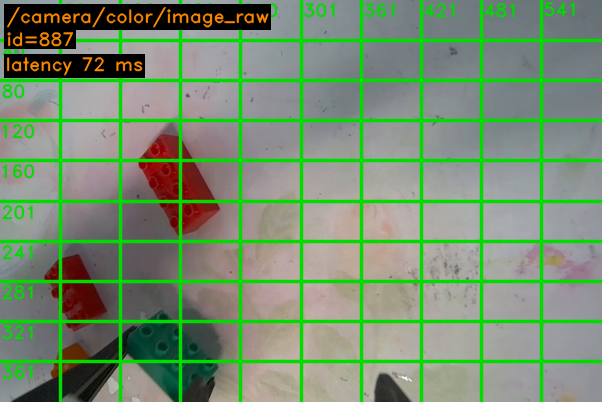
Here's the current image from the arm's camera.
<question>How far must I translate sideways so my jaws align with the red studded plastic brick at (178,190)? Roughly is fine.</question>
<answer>left 8 cm</answer>
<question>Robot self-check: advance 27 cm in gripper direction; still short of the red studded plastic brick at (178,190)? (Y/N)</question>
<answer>N</answer>
